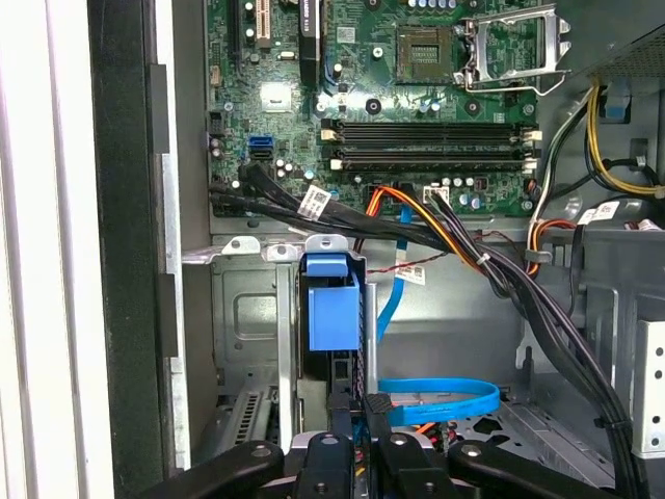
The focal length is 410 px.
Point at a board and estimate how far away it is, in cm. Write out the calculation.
Position in the image: (260, 98)
Edges: (209, 108), (535, 108)
Size in pixels = 535 - 209 = 326 px
Actual size: about 24.2 cm
Distance = focal length * actual size / size in pixels = 410 * 24.2 / 326 = 30.4 cm
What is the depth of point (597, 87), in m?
0.300
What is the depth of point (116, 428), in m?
0.151
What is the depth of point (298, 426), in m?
0.178
